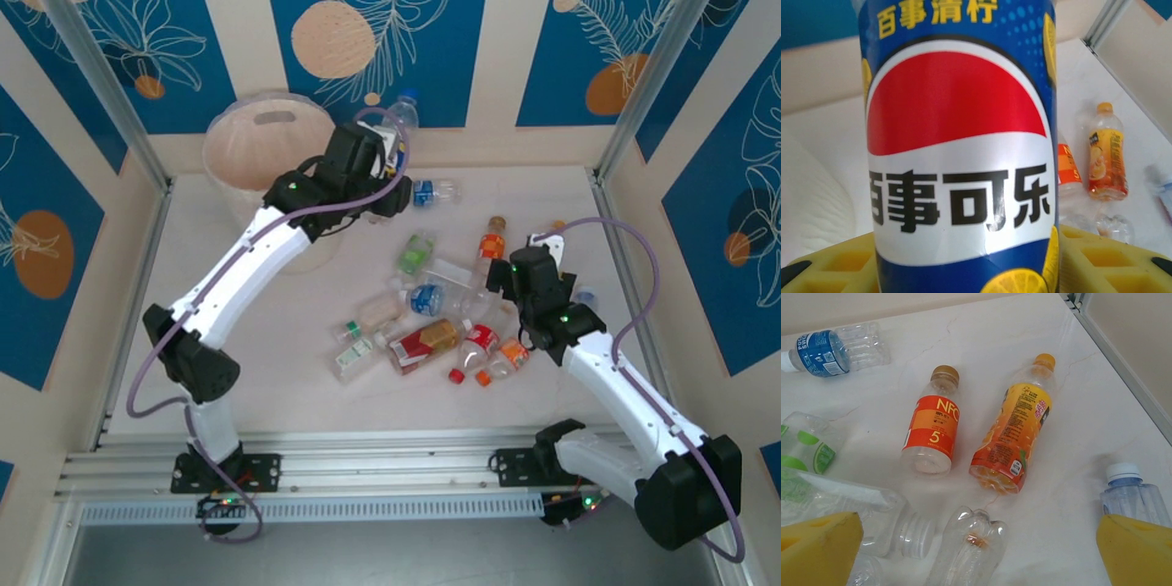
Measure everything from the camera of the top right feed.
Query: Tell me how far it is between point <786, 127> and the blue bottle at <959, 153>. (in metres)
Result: I'd say 0.528 m.
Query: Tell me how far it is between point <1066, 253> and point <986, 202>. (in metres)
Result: I'd say 0.034 m.
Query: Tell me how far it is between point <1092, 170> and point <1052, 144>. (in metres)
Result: I'd say 0.425 m.
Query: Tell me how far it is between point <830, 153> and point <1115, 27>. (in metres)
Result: I'd say 0.747 m.
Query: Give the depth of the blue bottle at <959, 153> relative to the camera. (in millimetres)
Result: About 53 mm from the camera.
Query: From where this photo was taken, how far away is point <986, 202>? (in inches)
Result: I'd estimate 2.1 in.
